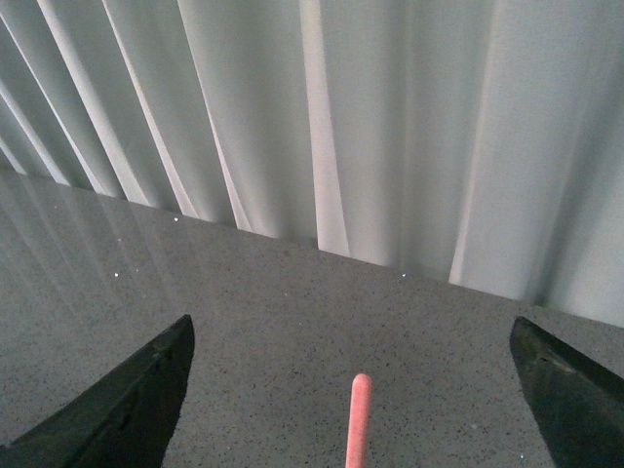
The distance from the camera to pixel <393, 263> comes out to 57 cm.
Pixel <82, 345> is at a depth of 49 cm.
Of pixel <260, 58> and pixel <170, 396>, nearest the camera position is pixel <170, 396>.
The camera depth at pixel <556, 384> is 8 cm.
Pixel <170, 396> and pixel <260, 58> sit about 46 cm from each other.
Relative to the camera, pixel <434, 39> sits at a depth of 40 cm.
